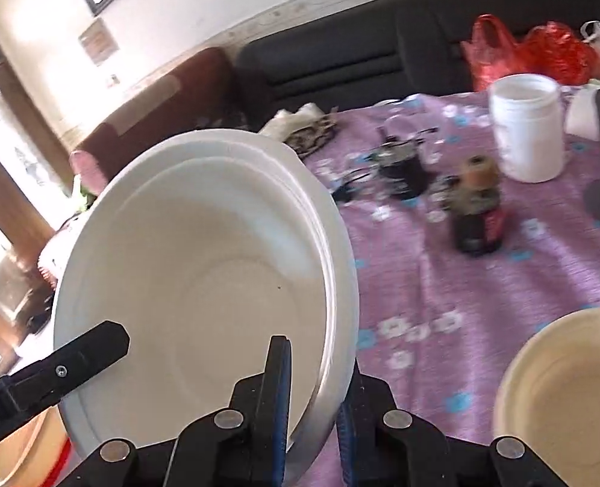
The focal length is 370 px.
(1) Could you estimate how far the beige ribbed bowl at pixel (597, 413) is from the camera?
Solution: Its depth is about 0.18 metres.
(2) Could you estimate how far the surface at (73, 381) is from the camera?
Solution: Its depth is about 0.13 metres.
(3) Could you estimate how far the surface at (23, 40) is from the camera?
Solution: Its depth is about 2.13 metres.
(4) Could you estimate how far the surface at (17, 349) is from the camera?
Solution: Its depth is about 2.29 metres.
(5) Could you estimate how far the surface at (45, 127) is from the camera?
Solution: Its depth is about 2.69 metres.
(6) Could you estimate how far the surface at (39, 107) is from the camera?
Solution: Its depth is about 2.62 metres.
